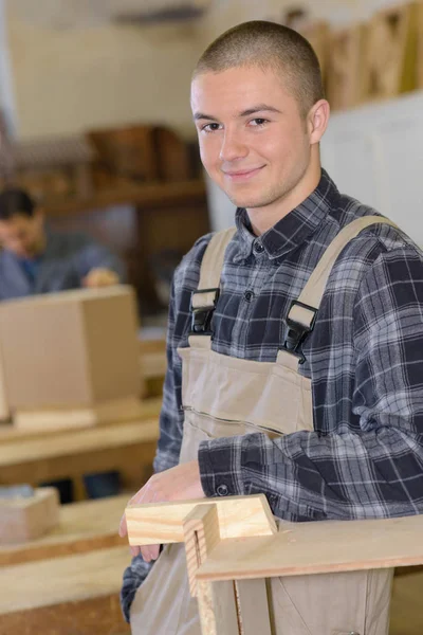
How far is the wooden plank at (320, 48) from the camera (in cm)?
475.8
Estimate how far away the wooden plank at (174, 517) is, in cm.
132.7
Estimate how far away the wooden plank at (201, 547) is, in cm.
123.1
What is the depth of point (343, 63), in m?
4.555
